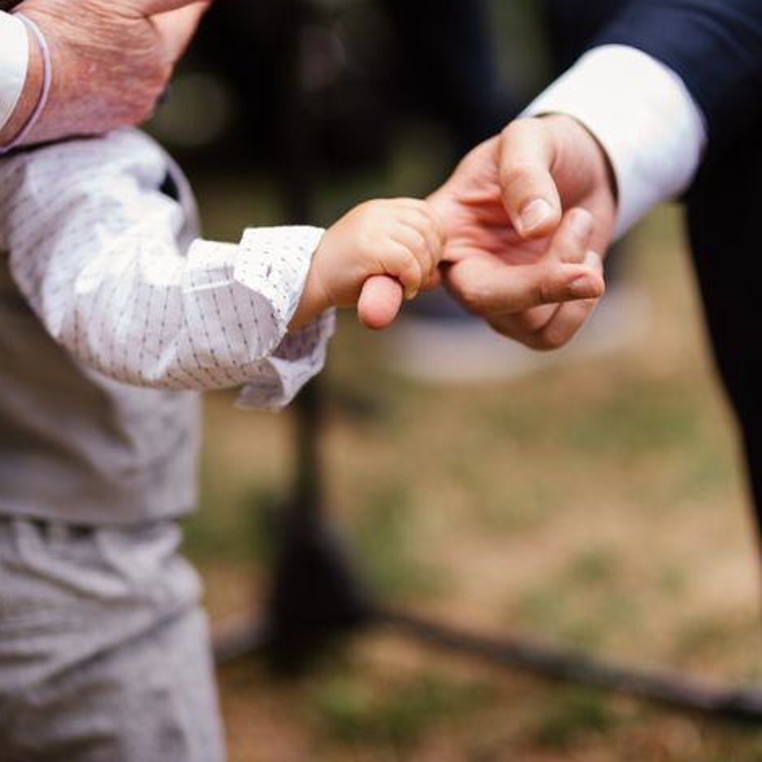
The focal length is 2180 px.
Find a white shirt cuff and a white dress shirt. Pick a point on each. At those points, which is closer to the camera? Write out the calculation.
White shirt cuff: at (633, 123), depth ≈ 108.6 cm
White dress shirt: at (148, 280), depth ≈ 96.3 cm
Depths: 96.3 < 108.6
Closer: white dress shirt
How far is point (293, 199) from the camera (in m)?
1.467
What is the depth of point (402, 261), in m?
0.925
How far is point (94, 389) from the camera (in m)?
1.089
